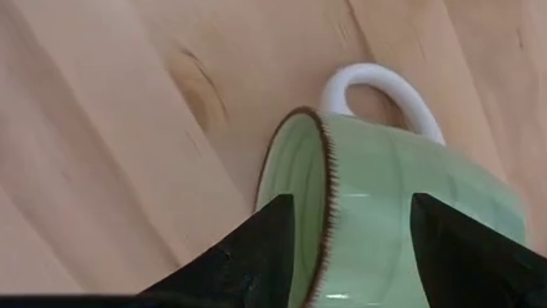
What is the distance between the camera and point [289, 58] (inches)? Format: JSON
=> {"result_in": 7.9}
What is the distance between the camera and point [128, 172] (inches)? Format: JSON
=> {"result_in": 8.1}
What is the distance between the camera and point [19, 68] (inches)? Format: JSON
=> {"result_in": 7.4}
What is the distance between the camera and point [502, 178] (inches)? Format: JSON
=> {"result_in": 9.1}
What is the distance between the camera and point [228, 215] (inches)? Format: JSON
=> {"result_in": 8.5}
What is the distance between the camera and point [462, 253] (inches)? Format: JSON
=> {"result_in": 2.9}
